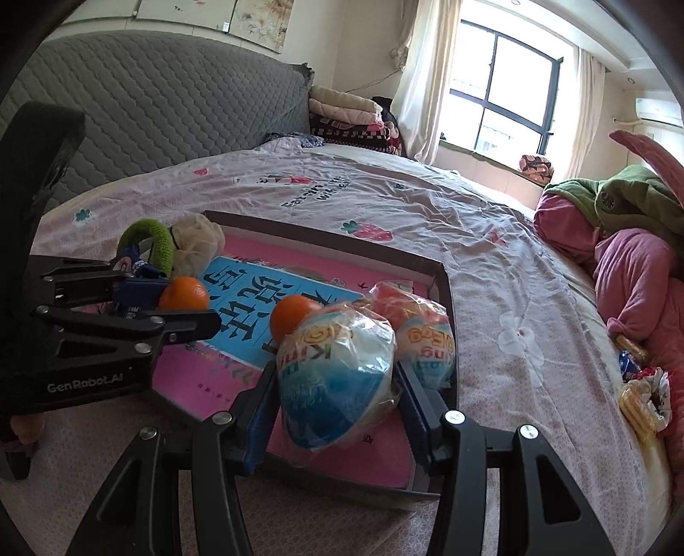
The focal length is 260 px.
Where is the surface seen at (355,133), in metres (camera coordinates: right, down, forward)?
(0.112, -1.146, 1.557)

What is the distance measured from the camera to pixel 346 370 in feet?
0.296

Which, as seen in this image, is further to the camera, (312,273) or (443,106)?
(443,106)

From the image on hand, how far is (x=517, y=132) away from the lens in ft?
7.261

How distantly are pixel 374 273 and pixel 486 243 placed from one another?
0.886ft

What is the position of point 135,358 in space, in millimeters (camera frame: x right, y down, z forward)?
(-76, 22, 74)

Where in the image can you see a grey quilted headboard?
(149, 111)

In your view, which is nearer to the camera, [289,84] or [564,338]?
[564,338]

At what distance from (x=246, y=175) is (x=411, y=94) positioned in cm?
230.4

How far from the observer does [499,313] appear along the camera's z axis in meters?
0.253

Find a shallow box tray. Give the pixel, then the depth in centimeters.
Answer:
[324,235], 28.1 centimeters

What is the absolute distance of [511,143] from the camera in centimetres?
233.3

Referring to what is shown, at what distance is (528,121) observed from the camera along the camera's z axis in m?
2.056

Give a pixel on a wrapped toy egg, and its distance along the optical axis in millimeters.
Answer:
(336, 377), 88 millimeters

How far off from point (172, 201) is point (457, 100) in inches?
134.97

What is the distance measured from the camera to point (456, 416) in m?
0.073

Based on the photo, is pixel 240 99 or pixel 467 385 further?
pixel 240 99

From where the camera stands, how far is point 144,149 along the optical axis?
0.554 meters

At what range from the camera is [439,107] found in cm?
184.7

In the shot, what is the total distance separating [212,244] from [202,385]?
0.436 ft
